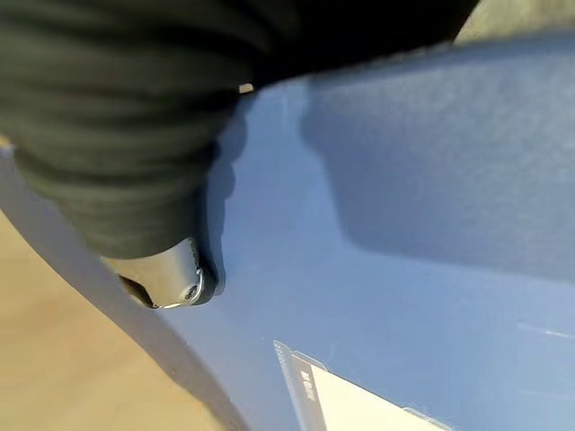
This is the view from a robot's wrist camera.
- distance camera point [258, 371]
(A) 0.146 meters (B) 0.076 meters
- (A)
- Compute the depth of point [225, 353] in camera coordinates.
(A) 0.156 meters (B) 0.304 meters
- (A)
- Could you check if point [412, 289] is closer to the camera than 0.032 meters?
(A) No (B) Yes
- (A)
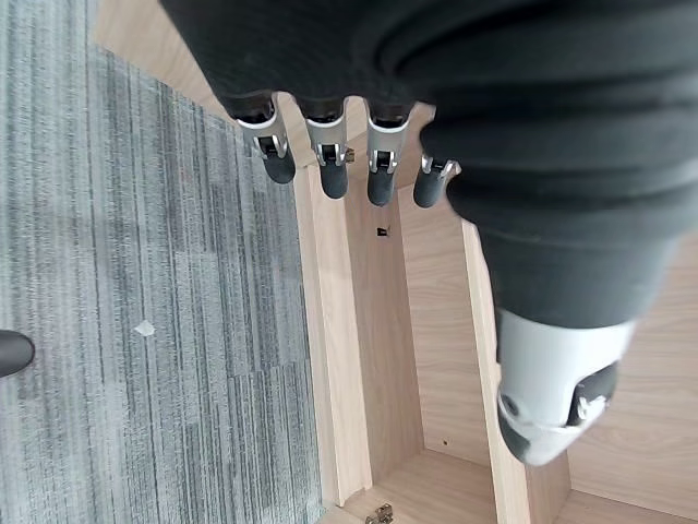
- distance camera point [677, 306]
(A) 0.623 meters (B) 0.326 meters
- (A)
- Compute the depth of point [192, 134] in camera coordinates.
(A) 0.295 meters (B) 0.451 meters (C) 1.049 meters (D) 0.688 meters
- (D)
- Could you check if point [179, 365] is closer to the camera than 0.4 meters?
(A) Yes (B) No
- (B)
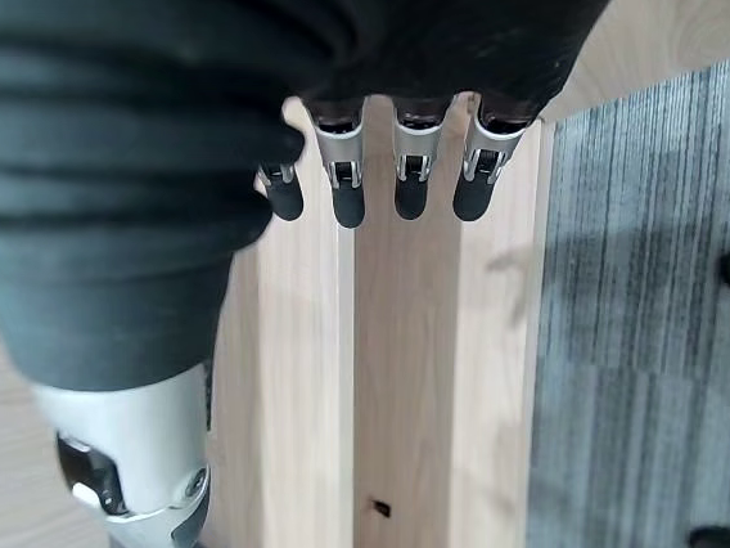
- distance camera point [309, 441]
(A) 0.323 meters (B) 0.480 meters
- (A)
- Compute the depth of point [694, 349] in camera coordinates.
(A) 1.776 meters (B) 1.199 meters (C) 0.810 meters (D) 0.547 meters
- (D)
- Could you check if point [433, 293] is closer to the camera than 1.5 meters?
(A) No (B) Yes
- (B)
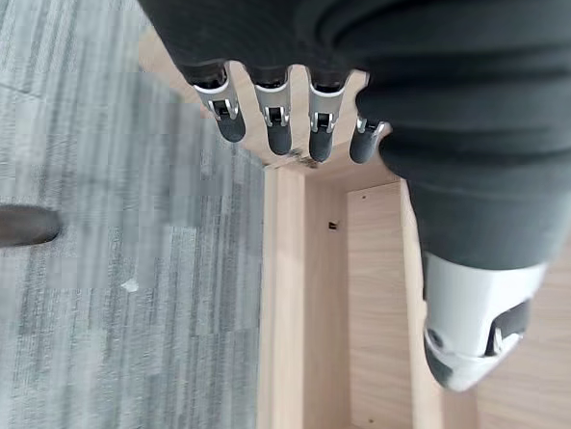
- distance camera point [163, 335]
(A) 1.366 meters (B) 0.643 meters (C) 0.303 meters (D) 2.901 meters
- (B)
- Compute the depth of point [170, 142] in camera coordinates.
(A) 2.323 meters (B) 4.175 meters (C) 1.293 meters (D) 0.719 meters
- (D)
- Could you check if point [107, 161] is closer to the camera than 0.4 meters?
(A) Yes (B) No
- (B)
